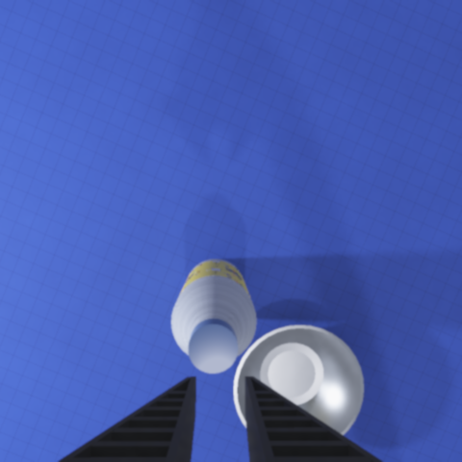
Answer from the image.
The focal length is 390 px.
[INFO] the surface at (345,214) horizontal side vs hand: right
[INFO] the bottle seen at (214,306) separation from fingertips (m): 0.115
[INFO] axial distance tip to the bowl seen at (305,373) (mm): 275
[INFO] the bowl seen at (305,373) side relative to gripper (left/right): right
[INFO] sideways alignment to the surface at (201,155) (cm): left by 2.1
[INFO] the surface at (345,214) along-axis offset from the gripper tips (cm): 27.6
